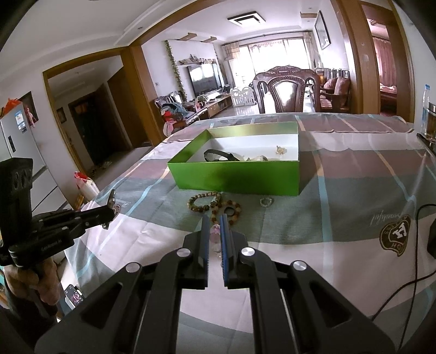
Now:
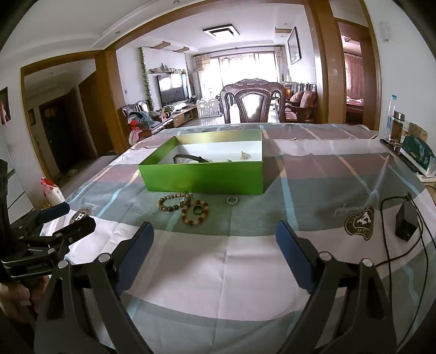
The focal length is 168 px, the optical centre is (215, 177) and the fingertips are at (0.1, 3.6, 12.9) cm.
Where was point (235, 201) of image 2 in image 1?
[269, 203]
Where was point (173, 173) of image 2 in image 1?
[204, 170]
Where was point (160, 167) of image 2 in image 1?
[189, 165]
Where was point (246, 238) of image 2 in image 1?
[278, 246]
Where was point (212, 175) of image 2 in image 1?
[245, 173]
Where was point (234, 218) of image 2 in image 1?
[267, 222]
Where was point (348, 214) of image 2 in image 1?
[385, 223]
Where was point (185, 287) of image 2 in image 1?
[210, 295]
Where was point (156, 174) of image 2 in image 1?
[186, 172]
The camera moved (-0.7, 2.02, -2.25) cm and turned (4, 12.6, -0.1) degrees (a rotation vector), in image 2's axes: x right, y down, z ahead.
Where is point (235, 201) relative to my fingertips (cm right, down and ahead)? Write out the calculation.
Match in image 1: (269, 203)
Lens distortion: small
With the camera's turn undone = (269, 203) rotated by (-4, -12.6, 0.1) degrees = (231, 214)
Shift in y = 214 - 201 = 13 px
Pixels from centre = 214 - 177 = 37 px
Depth = (focal length * move down - pixels from centre * move ahead) / shift = (168 * 2.02 - 37 * (-2.25)) / 13 = (339.36 - (-83.25)) / 13 = 422.61 / 13 = 32.5 cm
Right of the camera: about 3.8 cm
Down from the camera: about 4.8 cm
Offset = (right, down, depth) - fingertips = (3.8, 4.8, 32.5) - (0.1, 3.6, 12.9) = (3.7, 1.2, 19.6) cm
Between the fingers? no
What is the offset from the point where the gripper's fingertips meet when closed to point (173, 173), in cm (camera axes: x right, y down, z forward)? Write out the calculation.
Match in image 1: (204, 170)
Lens distortion: small
With the camera's turn undone = (204, 170) rotated by (-4, -12.6, 0.1) degrees = (166, 182)
Shift in y = 182 - 173 = 9 px, too small to triangulate
Depth by eye: about 34.3 cm
Right of the camera = (x - centre x) * depth / focal length = (173 - 215) * 34.3 / 168 = -8.6 cm
Down from the camera = (y - centre y) * depth / focal length = (173 - 177) * 34.3 / 168 = -0.8 cm
Offset = (right, down, depth) - fingertips = (-8.6, -0.8, 34.3) - (0.1, 3.6, 12.9) = (-8.7, -4.4, 21.4) cm
Between the fingers? no
